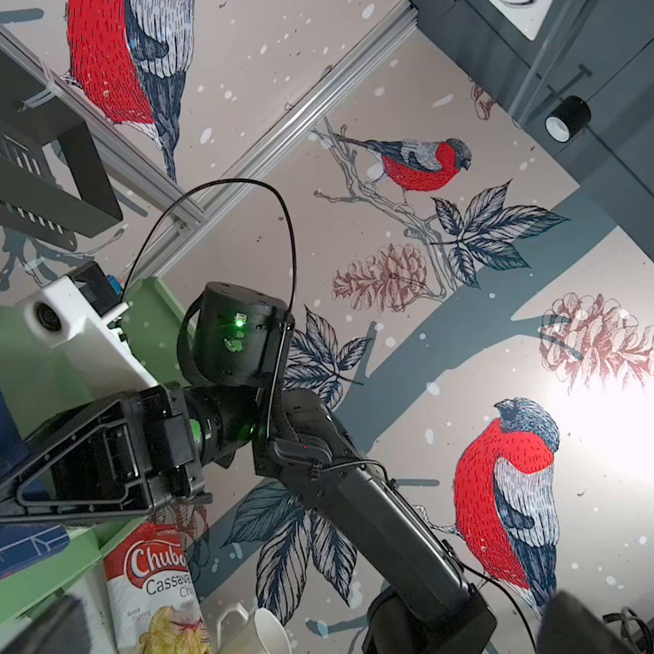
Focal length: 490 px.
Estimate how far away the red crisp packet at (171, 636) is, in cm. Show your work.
True size ≈ 11.8 cm
Opposite edges: (119, 651), (205, 627)
Apparent size = sqrt((205 - 119)^2 + (651 - 627)^2) = 89 px
Distance = focal length * true size / apparent size = 490 * 11.8 / 89 = 65.0 cm
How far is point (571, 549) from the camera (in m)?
0.810
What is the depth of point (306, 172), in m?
0.907
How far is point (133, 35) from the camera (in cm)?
56.0
